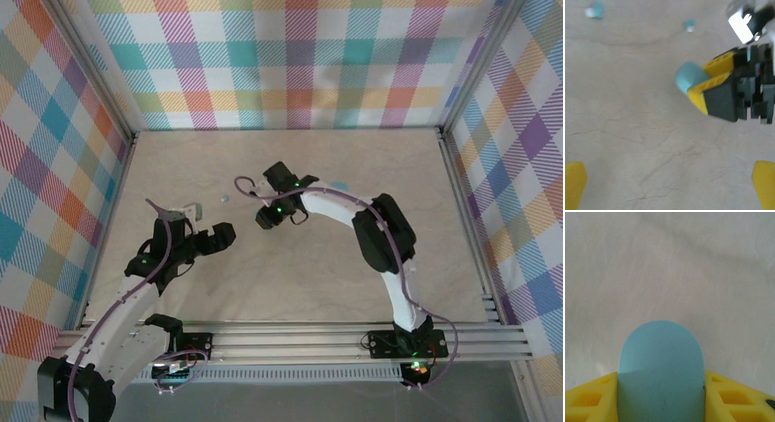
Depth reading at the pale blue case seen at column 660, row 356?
approx. 7.5 cm
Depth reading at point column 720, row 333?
approx. 12.9 cm
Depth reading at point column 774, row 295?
approx. 12.5 cm
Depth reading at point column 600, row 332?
approx. 14.1 cm
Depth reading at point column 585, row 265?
approx. 14.7 cm
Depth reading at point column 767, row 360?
approx. 12.4 cm
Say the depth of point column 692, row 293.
approx. 13.3 cm
